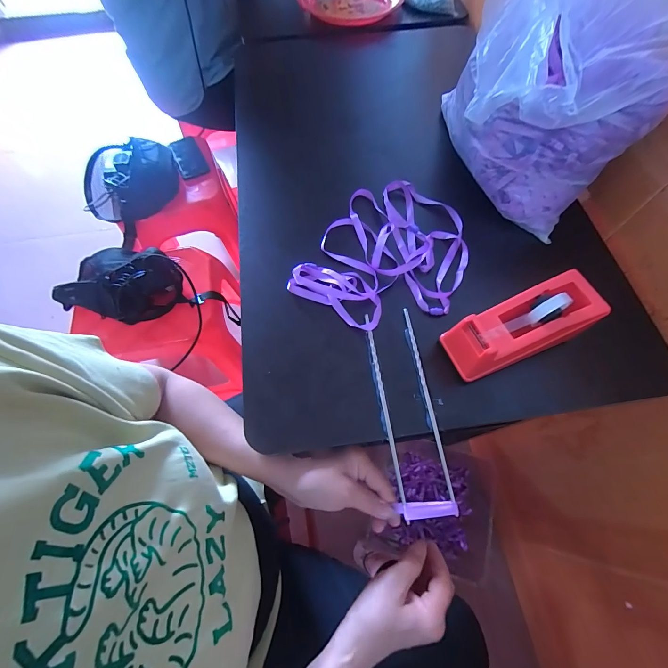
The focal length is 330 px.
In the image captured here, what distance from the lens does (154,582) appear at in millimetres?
216

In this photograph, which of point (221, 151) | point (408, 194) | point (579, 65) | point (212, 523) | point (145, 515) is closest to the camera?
point (145, 515)

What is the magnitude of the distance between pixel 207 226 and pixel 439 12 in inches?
29.58

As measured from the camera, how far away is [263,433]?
0.342m

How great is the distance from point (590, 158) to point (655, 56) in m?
0.094

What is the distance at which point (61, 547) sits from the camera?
180 mm

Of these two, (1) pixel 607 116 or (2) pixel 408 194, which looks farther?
(2) pixel 408 194

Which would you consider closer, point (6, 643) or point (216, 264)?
point (6, 643)

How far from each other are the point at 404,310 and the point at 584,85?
28.8cm

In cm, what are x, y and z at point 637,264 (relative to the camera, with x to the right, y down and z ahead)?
(41.1, -9.3, 44.3)

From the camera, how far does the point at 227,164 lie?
1780 mm

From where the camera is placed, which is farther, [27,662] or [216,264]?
[216,264]

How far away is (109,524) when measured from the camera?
20.8 cm

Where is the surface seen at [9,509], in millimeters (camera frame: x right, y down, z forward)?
(-162, 87, 163)

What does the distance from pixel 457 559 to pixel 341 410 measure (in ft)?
2.836

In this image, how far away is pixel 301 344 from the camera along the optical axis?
0.389 meters

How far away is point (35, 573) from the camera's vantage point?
0.165 metres

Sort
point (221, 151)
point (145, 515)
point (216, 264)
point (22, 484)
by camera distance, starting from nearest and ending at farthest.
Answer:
point (22, 484) → point (145, 515) → point (216, 264) → point (221, 151)

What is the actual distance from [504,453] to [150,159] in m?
1.199

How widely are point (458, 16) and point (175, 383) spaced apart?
0.978 m

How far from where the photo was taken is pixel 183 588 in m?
0.234

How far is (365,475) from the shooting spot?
1.155ft

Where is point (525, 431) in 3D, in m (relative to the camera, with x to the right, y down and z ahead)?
(0.439, 0.222, 0.749)
